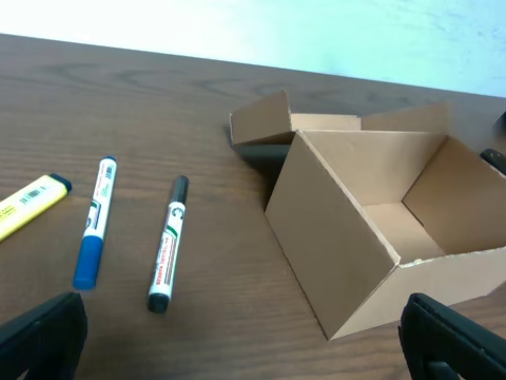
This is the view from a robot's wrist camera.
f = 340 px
(1) A curtain is raised over the photo from its bottom edge. Which of the blue marker at (98, 211) or the black cap at (157, 301) gets covered first?
Solution: The black cap
(2) Suppose the picture is drawn on a screen starting at its top row. Which shows up first, the black cap at (157, 301) or the blue marker at (98, 211)?
Solution: The blue marker
